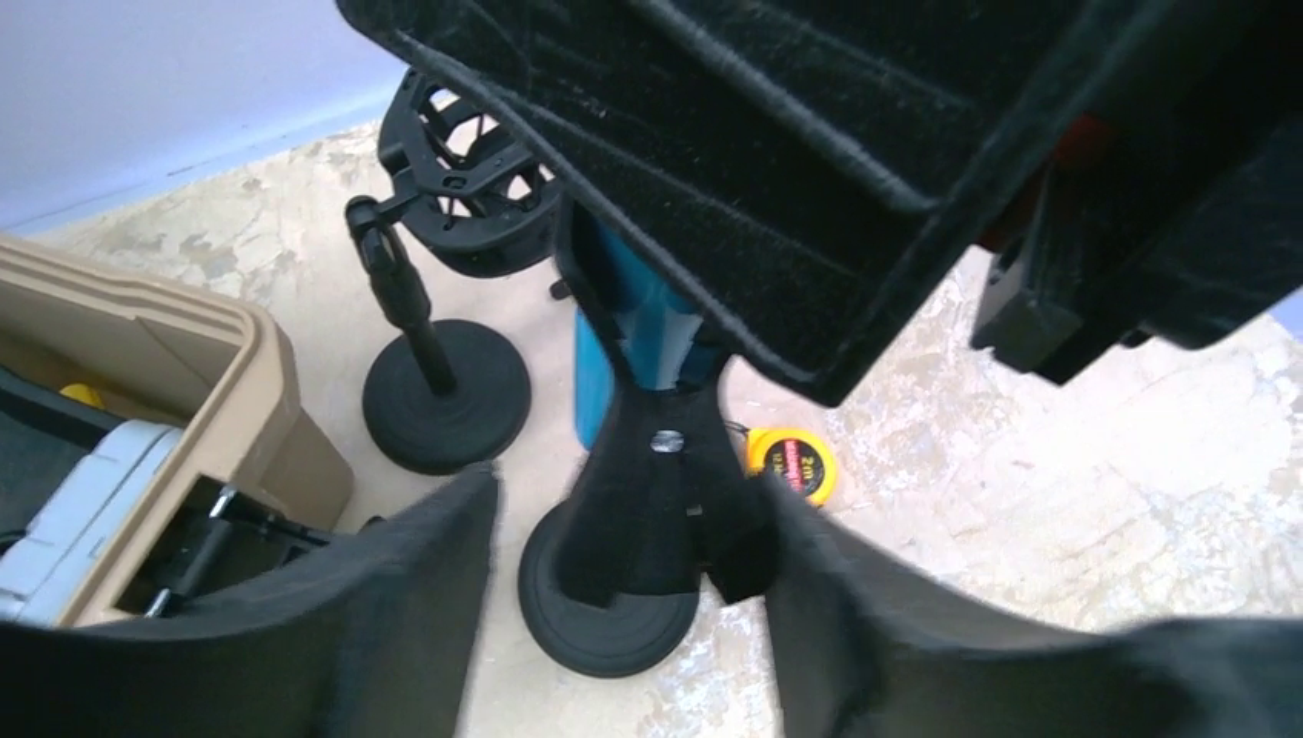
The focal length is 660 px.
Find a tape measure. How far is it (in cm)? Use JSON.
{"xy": [789, 452], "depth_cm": 42.7}
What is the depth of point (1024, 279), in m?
0.061
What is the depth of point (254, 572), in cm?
27.1
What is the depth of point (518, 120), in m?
0.068
